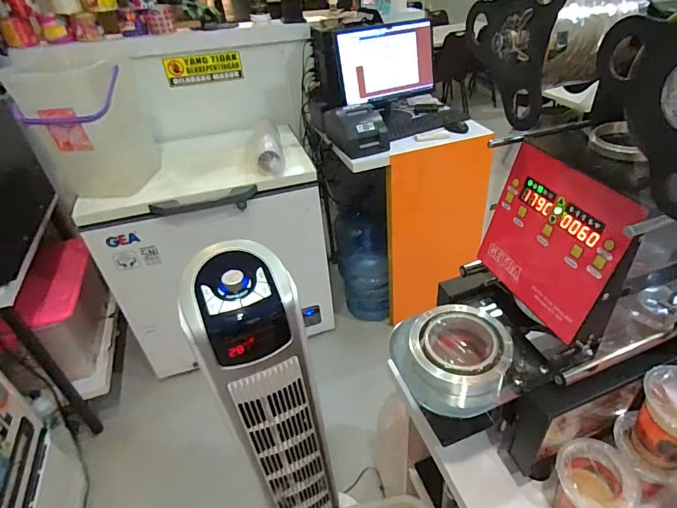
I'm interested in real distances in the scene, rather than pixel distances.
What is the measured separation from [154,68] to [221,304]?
1565mm

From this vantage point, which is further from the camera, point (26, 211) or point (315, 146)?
point (315, 146)

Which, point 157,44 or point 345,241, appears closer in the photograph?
point 157,44

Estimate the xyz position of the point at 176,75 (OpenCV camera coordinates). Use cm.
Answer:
(-65.6, -73.4, 179.7)

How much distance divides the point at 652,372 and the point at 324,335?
65.22 inches

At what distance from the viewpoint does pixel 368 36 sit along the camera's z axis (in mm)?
1631

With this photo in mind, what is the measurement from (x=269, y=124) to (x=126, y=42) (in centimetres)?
58.7

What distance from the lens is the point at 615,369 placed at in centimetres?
46.2

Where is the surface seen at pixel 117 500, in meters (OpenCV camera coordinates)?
(-0.749, 0.843, 1.520)

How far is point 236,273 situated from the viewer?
25.43 inches

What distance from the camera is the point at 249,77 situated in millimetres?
1944

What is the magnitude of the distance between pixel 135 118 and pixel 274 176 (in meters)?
0.46

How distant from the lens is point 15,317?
56.30 inches

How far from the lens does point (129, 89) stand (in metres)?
1.38

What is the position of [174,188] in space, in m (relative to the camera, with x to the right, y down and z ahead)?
(-0.560, -0.228, 1.517)

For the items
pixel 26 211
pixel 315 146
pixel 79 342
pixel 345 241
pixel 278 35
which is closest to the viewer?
pixel 26 211

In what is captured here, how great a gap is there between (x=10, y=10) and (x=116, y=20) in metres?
0.32

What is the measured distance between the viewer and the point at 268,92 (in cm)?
200.1

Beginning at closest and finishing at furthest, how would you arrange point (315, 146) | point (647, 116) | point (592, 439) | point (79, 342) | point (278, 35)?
point (647, 116) < point (592, 439) < point (79, 342) < point (278, 35) < point (315, 146)

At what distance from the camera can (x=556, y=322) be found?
1.484ft

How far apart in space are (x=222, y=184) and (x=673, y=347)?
1.37 metres

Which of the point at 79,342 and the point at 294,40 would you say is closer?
the point at 79,342

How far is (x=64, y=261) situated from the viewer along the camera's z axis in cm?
170.0
